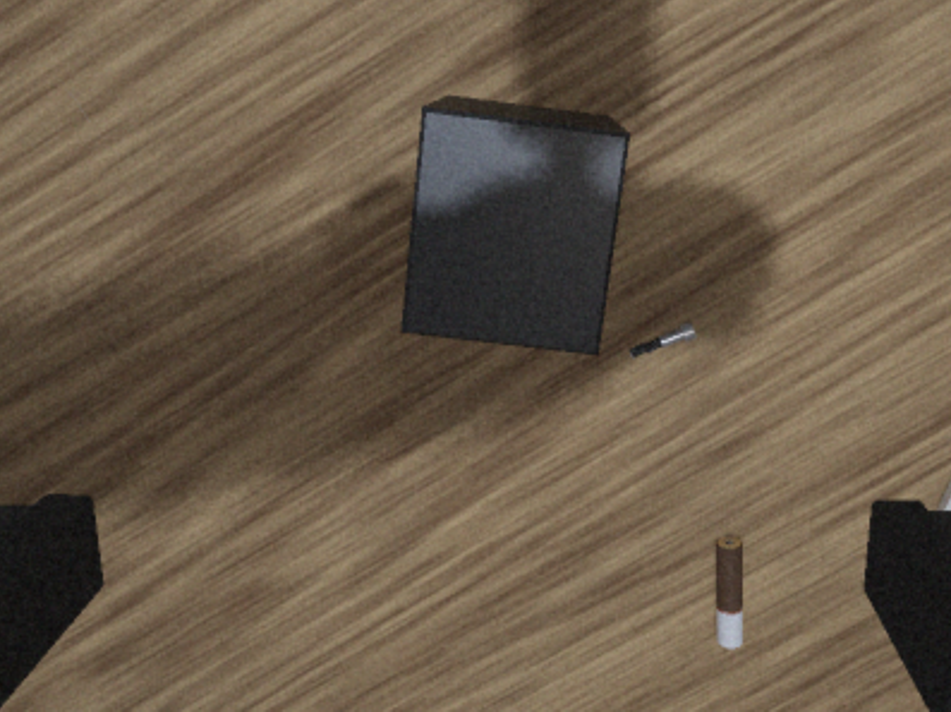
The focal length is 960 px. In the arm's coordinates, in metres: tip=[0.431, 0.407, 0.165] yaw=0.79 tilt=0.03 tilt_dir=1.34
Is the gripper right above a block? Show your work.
Block: pixel (513, 224)
Going straight down, the gripper lands at: (513, 268)
Offset right in the image: about 0.000 m
Offset up in the image: about 0.013 m
Image right, in the arm's axes = (cos(yaw), sin(yaw)) = (cos(0.79), sin(0.79)) = (0.704, 0.710)
Image up, in the arm's axes = (-sin(yaw), cos(yaw)) = (-0.710, 0.704)
Move = offset right * image right + offset up * image up = 0.000 * (0.704, 0.710) + 0.013 * (-0.710, 0.704) = (-0.009, 0.009) m
New position = tip + move = (0.431, 0.407) + (-0.009, 0.009) = (0.422, 0.416) m
Length of the move = sqrt((-0.009)^2 + 0.009^2) = 0.013 m
Lined up (within 0.02 m)? 0.013 < 0.02, so yes
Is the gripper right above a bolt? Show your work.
Bolt: pixel (667, 339)
Going straight down, the gripper lands at: (513, 268)
Offset right in the image: about 0.055 m
Offset up in the image: about -0.044 m
Image right, in the arm's axes = (cos(yaw), sin(yaw)) = (cos(0.79), sin(0.79)) = (0.704, 0.710)
Image up, in the arm's axes = (-sin(yaw), cos(yaw)) = (-0.710, 0.704)
Move = offset right * image right + offset up * image up = 0.055 * (0.704, 0.710) + (-0.044) * (-0.710, 0.704) = (0.070, 0.008) m
New position = tip + move = (0.431, 0.407) + (0.070, 0.008) = (0.501, 0.415) m
Length of the move = sqrt(0.070^2 + 0.008^2) = 0.070 m
Lined up (within 0.02 m)? 0.070 >= 0.02, so no
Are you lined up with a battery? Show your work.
Battery: pixel (729, 593)
Going straight down, the gripper lands at: (513, 268)
Offset right in the image: about 0.083 m
Offset up in the image: about -0.147 m
Image right, in the arm's axes = (cos(yaw), sin(yaw)) = (cos(0.79), sin(0.79)) = (0.704, 0.710)
Image up, in the arm's axes = (-sin(yaw), cos(yaw)) = (-0.710, 0.704)
Move = offset right * image right + offset up * image up = 0.083 * (0.704, 0.710) + (-0.147) * (-0.710, 0.704) = (0.163, -0.045) m
New position = tip + move = (0.431, 0.407) + (0.163, -0.045) = (0.594, 0.362) m
Length of the move = sqrt(0.163^2 + (-0.045)^2) = 0.169 m
Lined up (within 0.02 m)? 0.169 >= 0.02, so no
